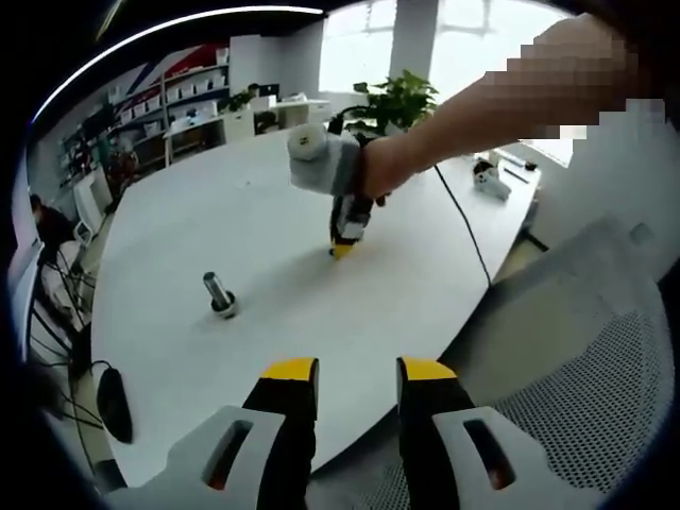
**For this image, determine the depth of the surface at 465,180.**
26.8 in.

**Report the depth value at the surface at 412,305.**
About 11.8 in from the camera.

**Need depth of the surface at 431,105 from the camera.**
Its depth is about 30.7 in.

